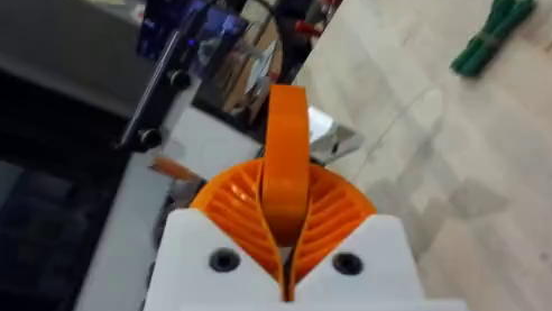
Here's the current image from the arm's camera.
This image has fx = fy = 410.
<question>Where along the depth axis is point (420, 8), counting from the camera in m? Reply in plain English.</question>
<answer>Point (420, 8) is at a depth of 0.59 meters.</answer>
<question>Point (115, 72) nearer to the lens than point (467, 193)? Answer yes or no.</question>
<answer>no</answer>
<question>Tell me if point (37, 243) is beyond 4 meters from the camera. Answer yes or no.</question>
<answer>no</answer>
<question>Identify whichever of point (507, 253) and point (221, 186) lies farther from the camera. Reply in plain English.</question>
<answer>In this photo, of point (507, 253) and point (221, 186), the more distant one is point (507, 253).</answer>
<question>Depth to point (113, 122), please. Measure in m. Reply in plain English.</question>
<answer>The distance from the camera to point (113, 122) is 3.40 meters.</answer>
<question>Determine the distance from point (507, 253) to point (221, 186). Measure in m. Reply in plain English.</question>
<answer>Measured point to point, point (507, 253) and point (221, 186) are 0.28 meters apart.</answer>
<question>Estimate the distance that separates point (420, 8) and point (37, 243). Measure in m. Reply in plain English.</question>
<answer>A straight line from point (420, 8) to point (37, 243) would be 2.98 meters long.</answer>
